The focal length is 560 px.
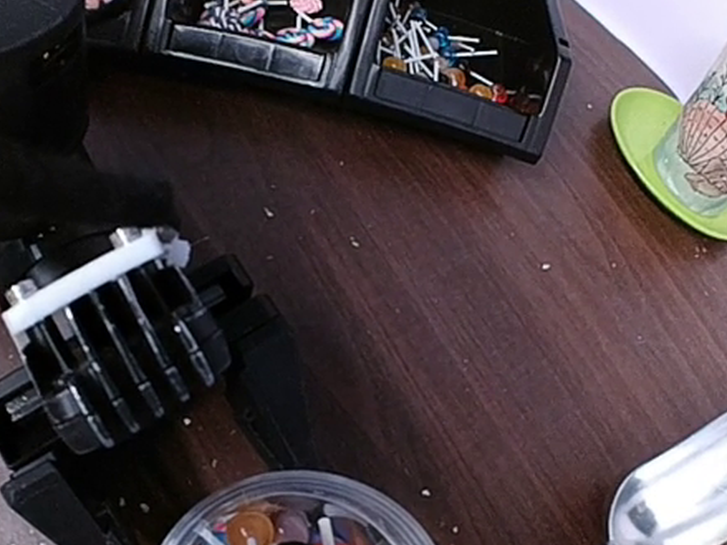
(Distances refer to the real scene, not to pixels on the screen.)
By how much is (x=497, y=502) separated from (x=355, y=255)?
141mm

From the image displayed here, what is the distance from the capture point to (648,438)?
10.80 inches

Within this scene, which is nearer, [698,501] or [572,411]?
[698,501]

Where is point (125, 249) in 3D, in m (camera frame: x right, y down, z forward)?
(-0.046, -0.005, 0.103)

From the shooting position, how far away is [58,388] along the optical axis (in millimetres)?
83

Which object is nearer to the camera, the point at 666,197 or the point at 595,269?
the point at 595,269

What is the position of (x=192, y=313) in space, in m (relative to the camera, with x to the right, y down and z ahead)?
(-0.030, 0.007, 0.096)

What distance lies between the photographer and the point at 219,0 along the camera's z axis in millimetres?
338

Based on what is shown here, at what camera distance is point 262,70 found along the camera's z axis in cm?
30.1

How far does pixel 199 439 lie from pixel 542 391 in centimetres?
16.9

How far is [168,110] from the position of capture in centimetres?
31.3

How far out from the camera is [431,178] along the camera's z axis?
32.9cm

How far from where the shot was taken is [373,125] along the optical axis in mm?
341

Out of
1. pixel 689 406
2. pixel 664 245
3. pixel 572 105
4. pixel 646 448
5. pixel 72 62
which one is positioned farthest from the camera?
pixel 572 105

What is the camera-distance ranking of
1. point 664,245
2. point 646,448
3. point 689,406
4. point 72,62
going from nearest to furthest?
point 72,62 → point 646,448 → point 689,406 → point 664,245

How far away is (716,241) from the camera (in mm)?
375

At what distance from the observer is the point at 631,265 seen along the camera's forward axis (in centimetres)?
33.5

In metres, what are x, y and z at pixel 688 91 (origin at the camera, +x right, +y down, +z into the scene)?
(0.319, -0.183, 0.474)

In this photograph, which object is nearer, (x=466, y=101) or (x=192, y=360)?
(x=192, y=360)

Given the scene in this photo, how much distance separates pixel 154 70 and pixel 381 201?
16.8 cm

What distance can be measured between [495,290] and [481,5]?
246 mm

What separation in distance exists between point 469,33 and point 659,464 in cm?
34.0

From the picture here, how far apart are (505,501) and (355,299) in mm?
122
